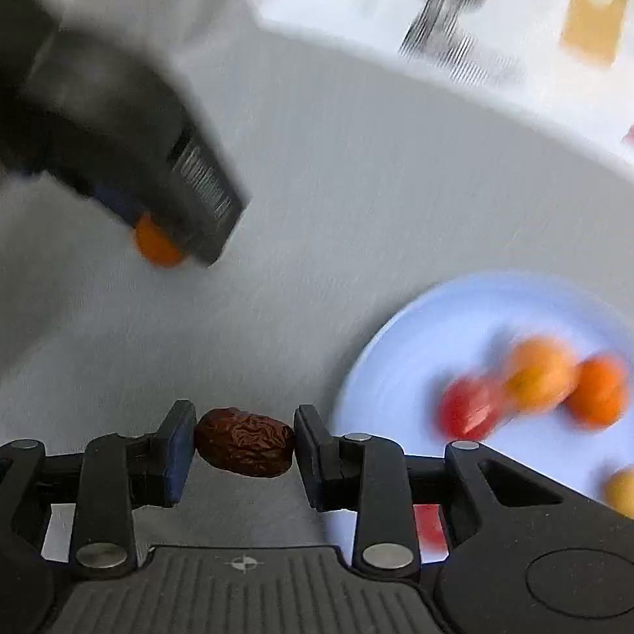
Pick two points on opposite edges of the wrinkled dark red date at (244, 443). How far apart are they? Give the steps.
Real span: about 1.9 cm
Opposite edges: (236, 474), (252, 413)
Span in pixels = sqrt((252 - 236)^2 + (474 - 413)^2) = 63 px
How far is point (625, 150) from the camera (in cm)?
32.6
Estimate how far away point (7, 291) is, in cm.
26.8
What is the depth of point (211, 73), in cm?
37.9
